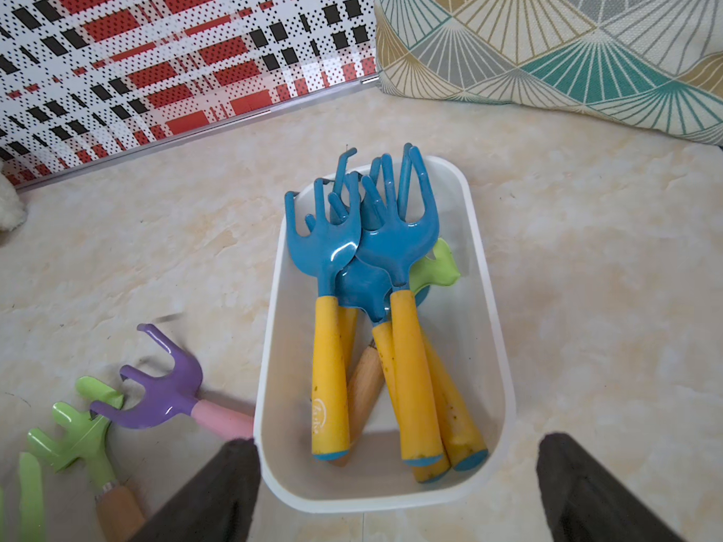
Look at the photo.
If you counted objects on each side of the photo's vertical midline, which side's count, left or right, would include the pale wooden handle at (122, 519)?
a) left
b) right
Answer: a)
To swap the yellow handle at (329, 405) and the pale wooden handle at (122, 519), which way should someone at the camera slide the pale wooden handle at (122, 519), left or right?
a) right
b) left
Answer: a)
